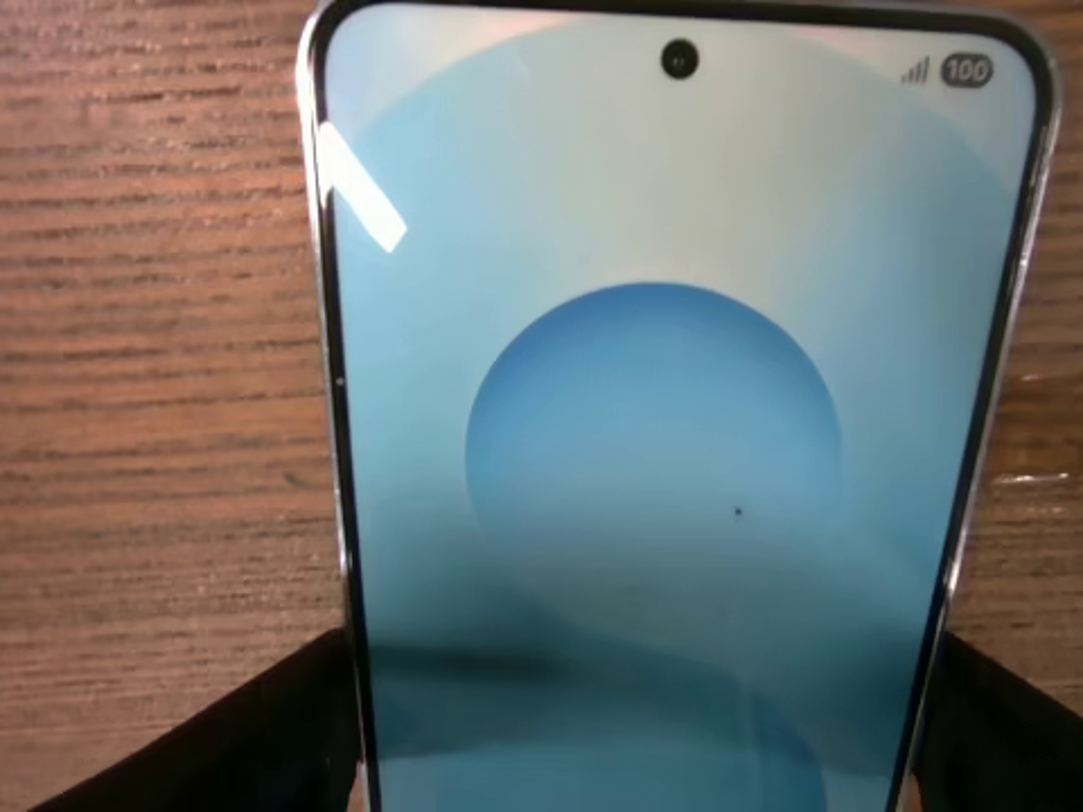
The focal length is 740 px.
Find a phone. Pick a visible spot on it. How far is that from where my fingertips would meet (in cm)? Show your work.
Where the fingertips would meet: at (634, 667), depth ≈ 9.5 cm
Phone: at (673, 206), depth ≈ 7.2 cm
Ahead = object depth − fingertip depth = 7.2 − 9.5 = -2.3 cm
Right of the fingertips ≈ 0.4 cm
Down from the fingertips ≈ -5.4 cm
Distance = √(ahead² + right² + down²) = √((-2.3)² + 0.4² + (-5.4)²) = 5.9 cm
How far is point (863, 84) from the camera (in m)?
0.069
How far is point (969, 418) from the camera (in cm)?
8.1
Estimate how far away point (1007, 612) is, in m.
0.094
